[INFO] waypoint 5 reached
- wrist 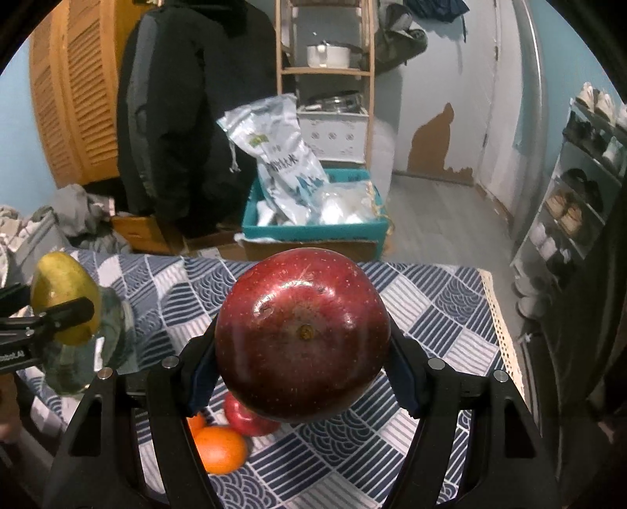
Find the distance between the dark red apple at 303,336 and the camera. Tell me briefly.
Close to 0.073 metres.
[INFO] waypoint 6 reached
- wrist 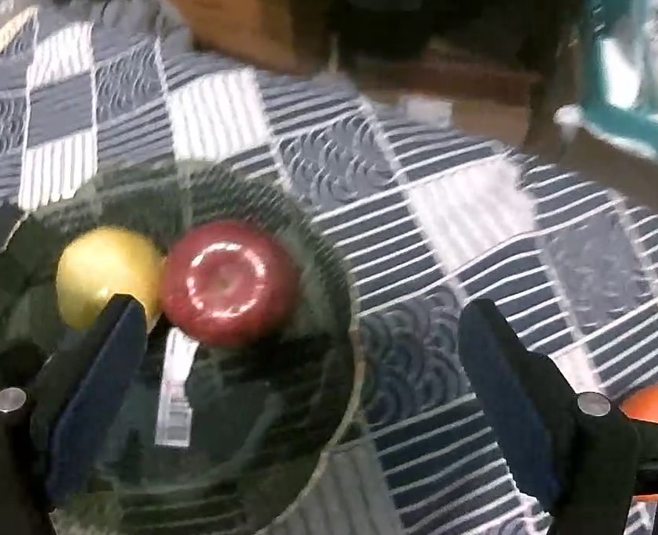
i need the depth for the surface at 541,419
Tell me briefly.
About 0.075 metres.
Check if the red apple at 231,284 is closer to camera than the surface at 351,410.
No.
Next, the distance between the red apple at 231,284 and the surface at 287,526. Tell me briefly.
Around 0.129 metres, point to point.
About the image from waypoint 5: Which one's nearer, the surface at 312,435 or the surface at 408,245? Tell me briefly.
Looks like the surface at 312,435.
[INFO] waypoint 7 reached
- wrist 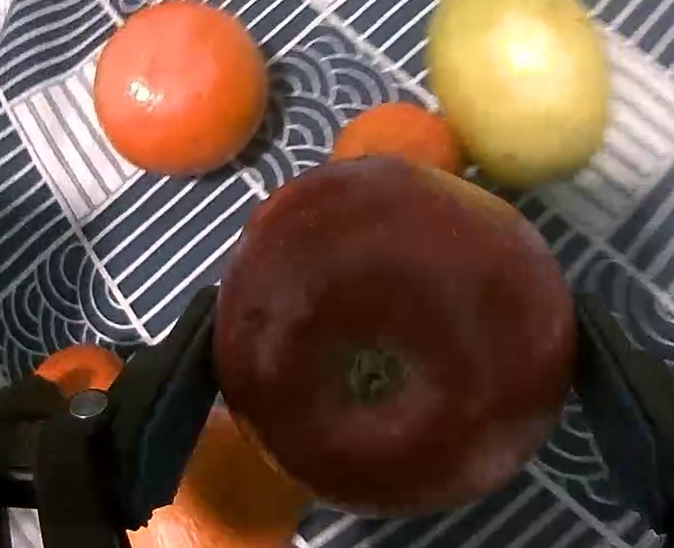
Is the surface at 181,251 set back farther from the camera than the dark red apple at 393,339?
Yes.
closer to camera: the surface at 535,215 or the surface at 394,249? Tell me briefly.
Looks like the surface at 394,249.
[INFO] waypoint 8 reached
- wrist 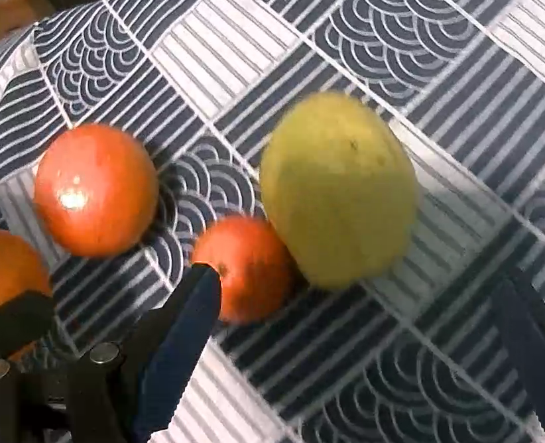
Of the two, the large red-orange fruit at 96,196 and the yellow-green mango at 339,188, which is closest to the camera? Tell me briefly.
The yellow-green mango, I think.
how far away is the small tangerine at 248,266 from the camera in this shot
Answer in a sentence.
I'd estimate 0.159 metres.
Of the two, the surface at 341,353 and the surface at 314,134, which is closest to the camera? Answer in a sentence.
That's the surface at 314,134.
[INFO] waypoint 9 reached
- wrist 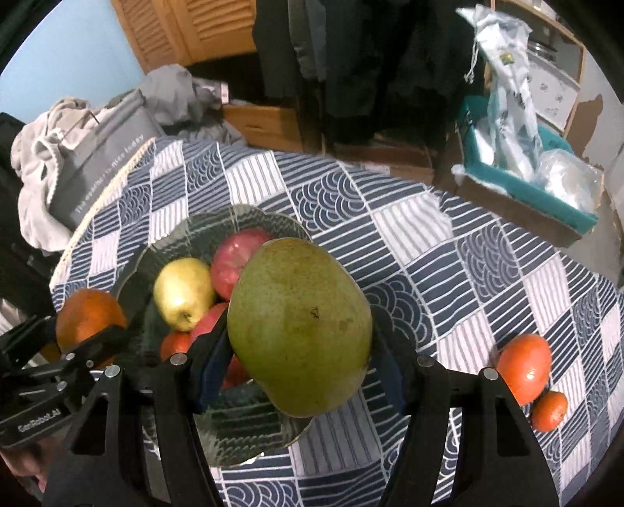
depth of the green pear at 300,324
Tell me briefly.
Around 0.074 metres.
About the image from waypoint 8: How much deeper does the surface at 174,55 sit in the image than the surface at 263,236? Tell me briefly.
By about 0.076 metres.
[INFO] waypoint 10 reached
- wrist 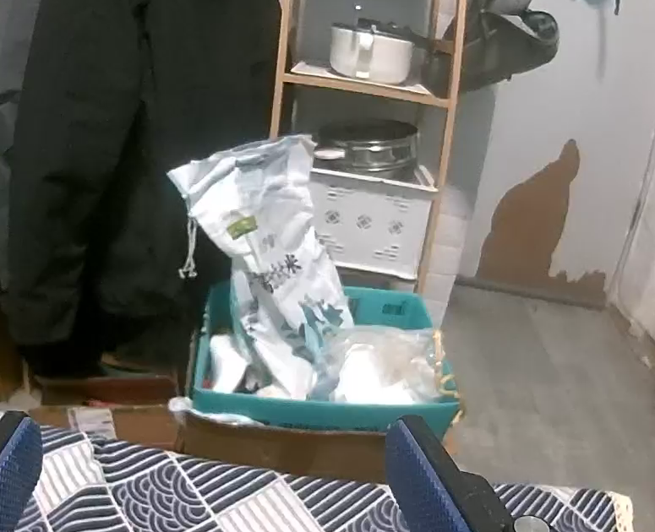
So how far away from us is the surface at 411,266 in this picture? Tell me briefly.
Roughly 0.896 metres.
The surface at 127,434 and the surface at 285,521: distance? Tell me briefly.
Best guess: 0.468 metres.
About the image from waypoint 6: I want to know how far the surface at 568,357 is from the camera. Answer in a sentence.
I'd say 0.259 metres.
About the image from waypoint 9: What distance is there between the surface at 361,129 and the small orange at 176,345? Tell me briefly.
Around 0.717 metres, point to point.
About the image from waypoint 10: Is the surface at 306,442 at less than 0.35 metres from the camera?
No.
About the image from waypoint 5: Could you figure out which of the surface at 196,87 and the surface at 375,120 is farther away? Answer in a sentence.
The surface at 375,120 lies farther out.
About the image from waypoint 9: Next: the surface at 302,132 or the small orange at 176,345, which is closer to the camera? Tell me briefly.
The small orange at 176,345, I think.
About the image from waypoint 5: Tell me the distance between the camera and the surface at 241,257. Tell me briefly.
About 0.798 metres from the camera.
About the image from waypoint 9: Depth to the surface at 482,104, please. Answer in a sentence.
It's roughly 0.340 metres from the lens.
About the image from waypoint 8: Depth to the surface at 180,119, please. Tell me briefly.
About 0.233 metres.
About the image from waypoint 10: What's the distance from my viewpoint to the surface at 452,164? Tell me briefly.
Maybe 1.169 metres.
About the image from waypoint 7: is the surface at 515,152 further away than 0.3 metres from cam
No.
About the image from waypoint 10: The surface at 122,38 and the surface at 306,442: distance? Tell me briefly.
Just about 0.581 metres.
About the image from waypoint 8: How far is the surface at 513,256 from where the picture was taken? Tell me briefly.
0.161 metres or so.
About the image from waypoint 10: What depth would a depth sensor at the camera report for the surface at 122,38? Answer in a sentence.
It's about 0.600 metres away.
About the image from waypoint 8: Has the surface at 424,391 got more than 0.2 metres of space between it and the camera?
No.
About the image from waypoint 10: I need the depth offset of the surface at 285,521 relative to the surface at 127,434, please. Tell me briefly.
Looks like -0.358 metres.
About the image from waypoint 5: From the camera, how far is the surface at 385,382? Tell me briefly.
Roughly 0.282 metres from the viewpoint.
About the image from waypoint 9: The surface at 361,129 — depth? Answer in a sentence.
It's roughly 0.650 metres from the lens.
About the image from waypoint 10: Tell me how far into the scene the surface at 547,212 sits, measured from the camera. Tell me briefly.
Maybe 1.709 metres.
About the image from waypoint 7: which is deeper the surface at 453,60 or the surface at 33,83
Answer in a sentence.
The surface at 33,83, it's more distant.
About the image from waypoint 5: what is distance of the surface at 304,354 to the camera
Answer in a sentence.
Its depth is about 0.071 metres.
